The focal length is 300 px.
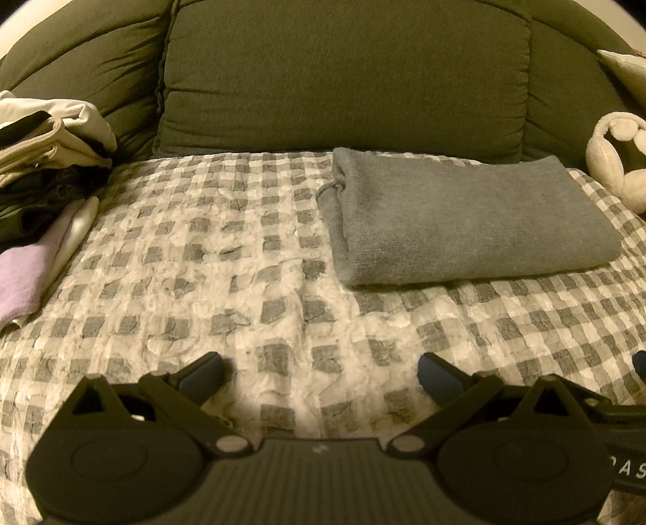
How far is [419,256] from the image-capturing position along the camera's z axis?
6.58 inches

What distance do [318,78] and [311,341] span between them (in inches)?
12.14

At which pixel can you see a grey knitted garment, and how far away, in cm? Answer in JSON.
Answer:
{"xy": [468, 218], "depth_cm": 17.5}

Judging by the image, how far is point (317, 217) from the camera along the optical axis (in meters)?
0.249

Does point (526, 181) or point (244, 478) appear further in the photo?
point (526, 181)

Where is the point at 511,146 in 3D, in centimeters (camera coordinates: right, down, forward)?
(27.6, -19.9, 33.6)

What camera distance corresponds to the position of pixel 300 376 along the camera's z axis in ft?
0.482

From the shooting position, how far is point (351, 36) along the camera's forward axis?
0.272 metres

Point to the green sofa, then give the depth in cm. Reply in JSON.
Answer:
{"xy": [343, 81], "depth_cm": 29.9}

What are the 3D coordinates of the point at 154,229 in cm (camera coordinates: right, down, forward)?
(-14.6, -4.9, 23.6)

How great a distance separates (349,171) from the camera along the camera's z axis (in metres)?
0.212

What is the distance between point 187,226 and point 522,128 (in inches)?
18.29

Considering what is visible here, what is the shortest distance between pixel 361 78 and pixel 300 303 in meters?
0.287

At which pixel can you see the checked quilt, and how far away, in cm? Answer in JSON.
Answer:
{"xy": [201, 263], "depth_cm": 21.0}

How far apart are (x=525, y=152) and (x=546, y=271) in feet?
1.137

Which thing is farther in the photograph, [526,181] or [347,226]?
[526,181]

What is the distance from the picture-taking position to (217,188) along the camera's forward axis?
28.5 centimetres

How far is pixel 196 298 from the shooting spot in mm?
185

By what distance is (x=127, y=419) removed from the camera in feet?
0.198

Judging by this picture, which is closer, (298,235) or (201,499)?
(201,499)
